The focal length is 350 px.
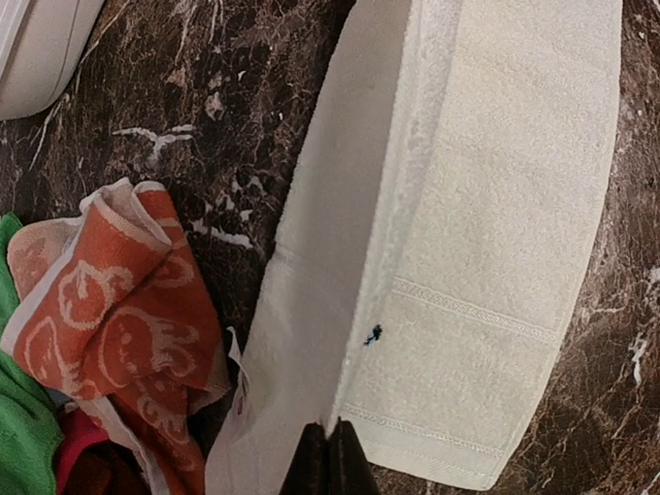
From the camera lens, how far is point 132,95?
0.629 feet

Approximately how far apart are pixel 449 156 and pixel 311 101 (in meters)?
0.070

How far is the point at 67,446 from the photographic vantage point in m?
0.173

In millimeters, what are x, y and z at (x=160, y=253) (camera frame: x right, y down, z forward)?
(-80, 2, 165)

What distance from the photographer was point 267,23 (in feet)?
0.535

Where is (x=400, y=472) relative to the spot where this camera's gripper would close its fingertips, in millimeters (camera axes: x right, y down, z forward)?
(43, 74, 78)

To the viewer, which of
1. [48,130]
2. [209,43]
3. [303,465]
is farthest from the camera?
[48,130]

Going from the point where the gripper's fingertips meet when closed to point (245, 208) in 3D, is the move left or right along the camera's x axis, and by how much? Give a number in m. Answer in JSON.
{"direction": "left", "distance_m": 0.041}

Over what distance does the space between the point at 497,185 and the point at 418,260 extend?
1.96 inches

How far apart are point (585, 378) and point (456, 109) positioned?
0.488 feet

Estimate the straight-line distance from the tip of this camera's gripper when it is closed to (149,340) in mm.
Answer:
104

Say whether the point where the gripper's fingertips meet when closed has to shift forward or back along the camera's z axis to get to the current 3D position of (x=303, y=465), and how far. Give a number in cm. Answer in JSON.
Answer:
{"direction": "back", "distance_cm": 2.5}

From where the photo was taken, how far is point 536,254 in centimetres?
14.0

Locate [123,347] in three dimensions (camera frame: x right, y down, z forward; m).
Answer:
(-0.099, 0.049, 0.153)

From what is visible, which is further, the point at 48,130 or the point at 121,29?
the point at 48,130

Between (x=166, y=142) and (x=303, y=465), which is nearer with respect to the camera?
(x=303, y=465)

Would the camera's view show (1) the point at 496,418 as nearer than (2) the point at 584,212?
No

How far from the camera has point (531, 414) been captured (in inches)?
5.71

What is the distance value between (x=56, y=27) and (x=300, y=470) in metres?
0.279

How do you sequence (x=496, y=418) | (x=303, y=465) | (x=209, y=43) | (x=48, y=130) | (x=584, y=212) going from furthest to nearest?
(x=48, y=130) → (x=209, y=43) → (x=496, y=418) → (x=584, y=212) → (x=303, y=465)

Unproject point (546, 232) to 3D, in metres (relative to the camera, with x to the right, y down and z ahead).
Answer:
(0.102, -0.007, 0.138)

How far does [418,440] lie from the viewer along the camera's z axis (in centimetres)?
16.5

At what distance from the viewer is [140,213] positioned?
17.0 cm

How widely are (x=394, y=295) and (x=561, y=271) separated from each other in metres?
0.081

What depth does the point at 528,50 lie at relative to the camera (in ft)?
0.419

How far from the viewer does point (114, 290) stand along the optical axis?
0.485ft

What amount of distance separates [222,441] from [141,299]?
0.102m
